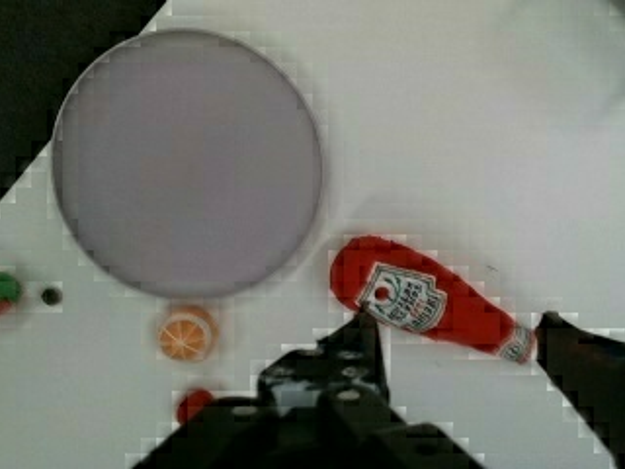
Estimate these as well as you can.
bottle pixel:
column 424, row 309
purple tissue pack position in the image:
not in frame
